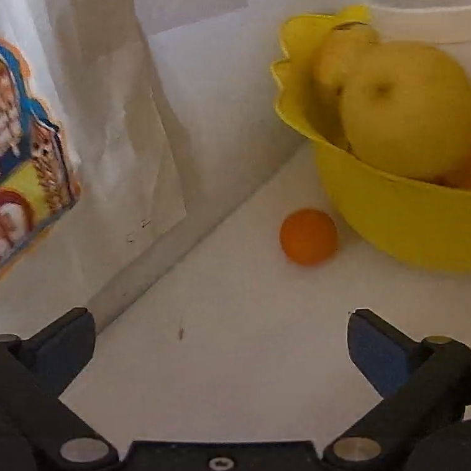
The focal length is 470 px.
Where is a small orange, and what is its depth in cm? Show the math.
Location: (308, 237)
Edge pixels: (299, 209), (318, 265)
Apparent size = sqrt((318 - 299)**2 + (265 - 209)**2) = 59 px
Real size ~ 3.7 cm
Distance from the camera = focal length * real size / apparent size = 470 * 3.7 / 59 = 29.5 cm
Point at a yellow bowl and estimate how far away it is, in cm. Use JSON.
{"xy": [453, 230], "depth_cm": 19.3}
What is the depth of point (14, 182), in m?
0.18
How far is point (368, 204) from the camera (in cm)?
22.4
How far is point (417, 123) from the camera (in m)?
0.16
